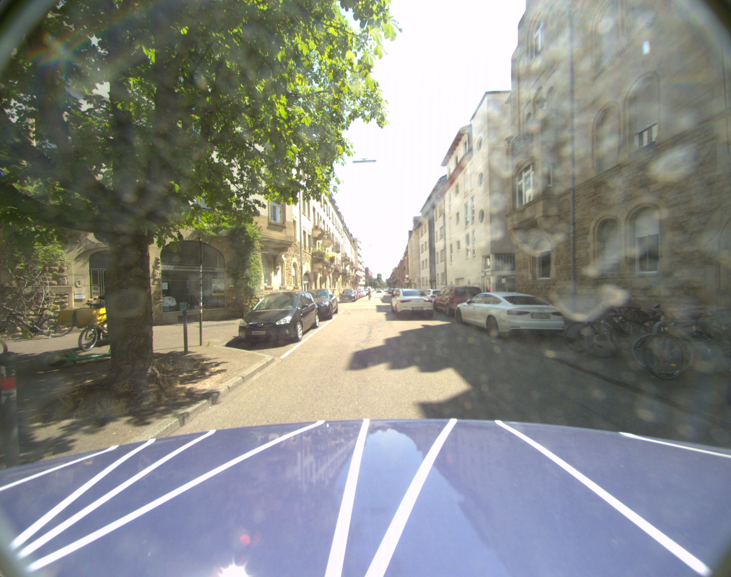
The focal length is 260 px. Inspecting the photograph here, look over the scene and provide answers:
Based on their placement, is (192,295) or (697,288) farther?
(192,295)

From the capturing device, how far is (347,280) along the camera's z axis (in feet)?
191

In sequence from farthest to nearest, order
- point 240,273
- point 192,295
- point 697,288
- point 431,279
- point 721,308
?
point 431,279 → point 192,295 → point 240,273 → point 697,288 → point 721,308

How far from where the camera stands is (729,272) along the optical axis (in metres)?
6.06

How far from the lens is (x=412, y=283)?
63254 mm

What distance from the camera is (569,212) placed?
10740 millimetres

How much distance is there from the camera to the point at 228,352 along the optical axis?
24.7 feet

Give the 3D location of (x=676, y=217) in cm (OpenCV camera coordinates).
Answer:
(839, -199, 697)

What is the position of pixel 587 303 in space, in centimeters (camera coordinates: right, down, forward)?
(857, 46, 995)

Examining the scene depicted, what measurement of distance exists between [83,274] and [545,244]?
19.6m

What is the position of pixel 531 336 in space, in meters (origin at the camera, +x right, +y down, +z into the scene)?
(4.46, 1.22, 6.97)

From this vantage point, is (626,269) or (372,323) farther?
(372,323)

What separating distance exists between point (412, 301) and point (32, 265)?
13669 mm

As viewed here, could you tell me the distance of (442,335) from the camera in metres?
9.00

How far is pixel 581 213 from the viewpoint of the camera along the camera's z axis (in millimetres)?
10235

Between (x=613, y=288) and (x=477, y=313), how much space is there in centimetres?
470

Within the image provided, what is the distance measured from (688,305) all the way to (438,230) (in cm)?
2773

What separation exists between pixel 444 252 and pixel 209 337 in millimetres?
26439

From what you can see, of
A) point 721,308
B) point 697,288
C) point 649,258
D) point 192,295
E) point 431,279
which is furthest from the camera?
point 431,279

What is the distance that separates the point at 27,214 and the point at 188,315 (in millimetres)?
10422

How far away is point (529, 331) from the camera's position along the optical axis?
22.7ft

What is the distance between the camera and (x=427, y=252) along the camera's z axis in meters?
39.8
